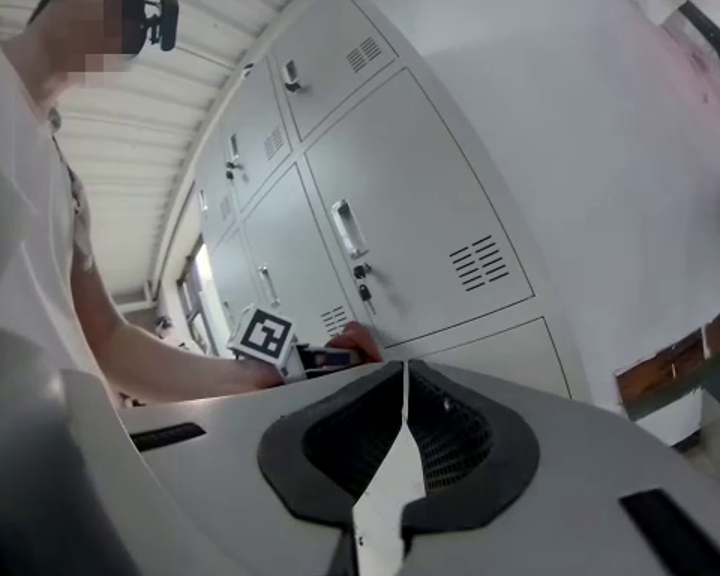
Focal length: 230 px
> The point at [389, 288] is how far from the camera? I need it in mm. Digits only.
369
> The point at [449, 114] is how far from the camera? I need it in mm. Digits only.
251
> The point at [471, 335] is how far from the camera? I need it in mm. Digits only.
305
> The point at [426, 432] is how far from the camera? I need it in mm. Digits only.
93
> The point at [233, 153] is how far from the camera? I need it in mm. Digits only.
593
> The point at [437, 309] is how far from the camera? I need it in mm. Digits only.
329
